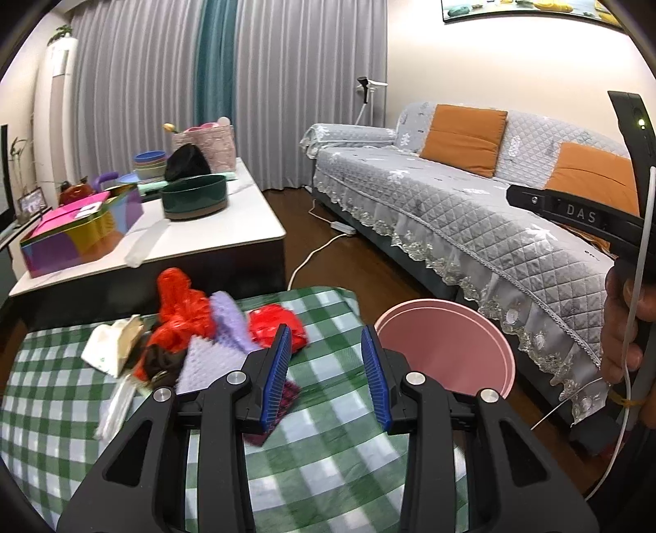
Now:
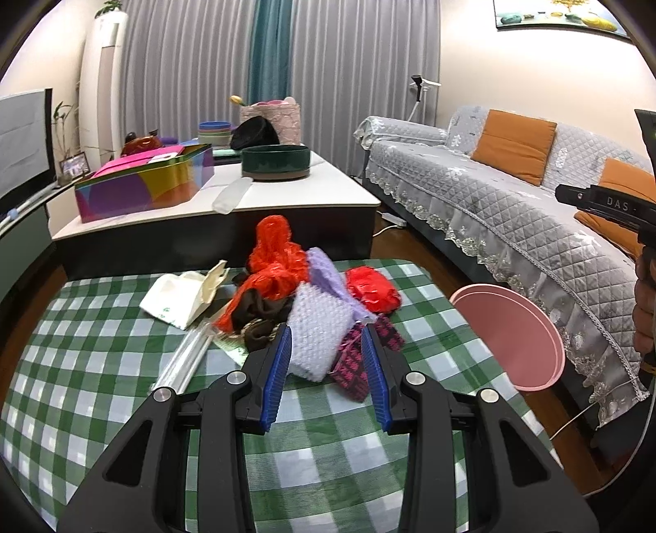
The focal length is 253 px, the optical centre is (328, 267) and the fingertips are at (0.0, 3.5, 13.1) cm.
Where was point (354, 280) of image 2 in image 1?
[255, 323]
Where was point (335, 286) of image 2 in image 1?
[233, 333]
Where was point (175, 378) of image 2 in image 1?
[110, 424]
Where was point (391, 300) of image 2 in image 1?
[294, 340]
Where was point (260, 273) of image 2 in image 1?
[164, 326]
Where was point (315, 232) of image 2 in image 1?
[232, 268]
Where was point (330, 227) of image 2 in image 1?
[245, 262]
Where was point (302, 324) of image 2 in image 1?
[191, 378]
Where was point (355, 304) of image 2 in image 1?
[253, 349]
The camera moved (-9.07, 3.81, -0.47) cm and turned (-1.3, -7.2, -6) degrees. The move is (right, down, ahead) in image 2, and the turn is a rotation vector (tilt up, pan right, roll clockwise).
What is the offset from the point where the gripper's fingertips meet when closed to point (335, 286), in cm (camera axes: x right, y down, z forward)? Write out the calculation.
Match in image 1: (233, 333)
Lens distortion: too large to triangulate
Depth ~ 29.5 cm
Right of the camera = (x - centre x) * depth / focal length = (335 - 328) * 29.5 / 253 = 0.8 cm
Down from the camera = (y - centre y) * depth / focal length = (286 - 267) * 29.5 / 253 = 2.2 cm
Offset = (right, down, depth) - fingertips = (0.8, 2.2, 29.5) - (0.0, 3.5, 13.1) = (0.8, -1.3, 16.4) cm
If I closed now, would that point be between the fingertips? no
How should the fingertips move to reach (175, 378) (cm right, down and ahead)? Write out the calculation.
Match in image 1: (110, 424)
Lens distortion: too large to triangulate
Depth ~ 20.6 cm
Right of the camera ~ -15.6 cm
Down from the camera ~ 11.3 cm
Offset = (right, down, depth) - fingertips = (-15.6, 11.3, 20.6) - (0.0, 3.5, 13.1) = (-15.6, 7.8, 7.5) cm
If I closed now, would that point be between the fingertips? no
